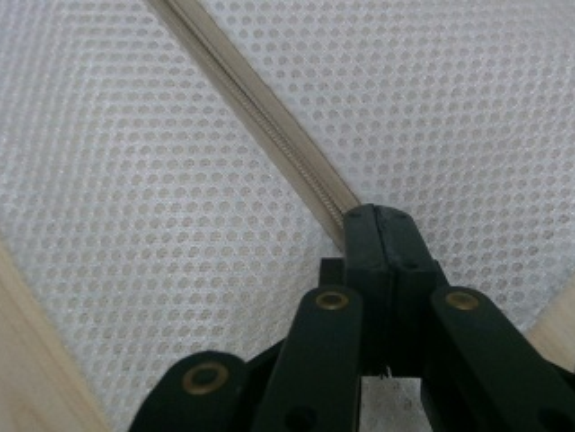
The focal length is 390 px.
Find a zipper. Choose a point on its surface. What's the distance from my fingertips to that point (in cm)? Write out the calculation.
Where the fingertips would meet: pixel (371, 238), depth ≈ 11.2 cm
Zipper: pixel (257, 116), depth ≈ 12.2 cm
Forward = object depth − fingertip depth = 12.2 − 11.2 = 1.0 cm
Right of the fingertips ≈ -3.5 cm
Down from the fingertips ≈ -3.8 cm
Straight-line distance = √(forward² + right² + down²) = √(1.0² + (-3.5)² + (-3.8)²) = 5.3 cm
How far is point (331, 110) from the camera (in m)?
0.123
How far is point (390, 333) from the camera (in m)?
0.074
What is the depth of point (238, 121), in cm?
12.1
